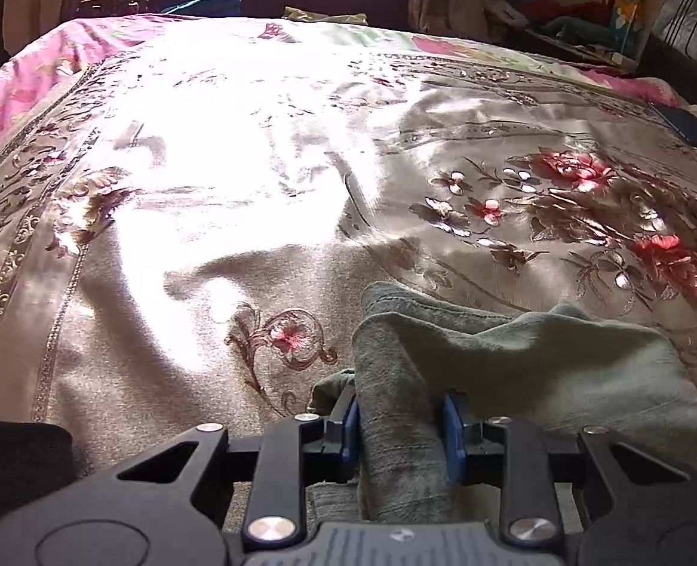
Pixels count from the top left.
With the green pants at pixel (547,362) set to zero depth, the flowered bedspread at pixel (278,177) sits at 163 mm.
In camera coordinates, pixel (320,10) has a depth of 1705 mm.
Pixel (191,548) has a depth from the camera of 54 mm.
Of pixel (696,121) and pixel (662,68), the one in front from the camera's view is pixel (696,121).
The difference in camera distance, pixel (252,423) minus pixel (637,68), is -1120 mm.
